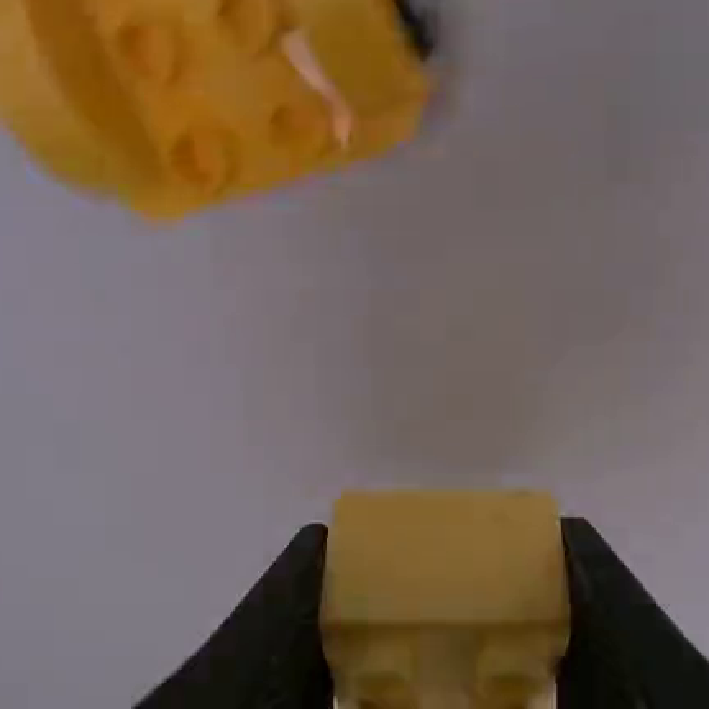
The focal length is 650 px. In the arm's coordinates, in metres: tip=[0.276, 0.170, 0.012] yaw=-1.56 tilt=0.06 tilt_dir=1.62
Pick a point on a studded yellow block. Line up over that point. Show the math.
Studded yellow block: pixel (181, 68)
Going straight down, the gripper lands at: (453, 558)
Offset right in the picture ≈ -0.038 m
Offset up in the picture ≈ 0.065 m
Picture right, in the arm's axes = (cos(yaw), sin(yaw)) = (cos(-1.56), sin(-1.56)) = (0.011, -1.000)
Picture up, in the arm's axes = (-sin(yaw), cos(yaw)) = (1.000, 0.011)
Move = offset right × picture right + offset up × picture up = -0.038 × (0.011, -1.000) + 0.065 × (1.000, 0.011) = (0.065, 0.039) m
Goal = tip + move = (0.276, 0.170) + (0.065, 0.039) = (0.341, 0.209) m
Distance to move = √(0.065² + 0.039²) = 0.076 m
Lined up to begin with (within 0.02 m)? 0.076 ≥ 0.02, so no
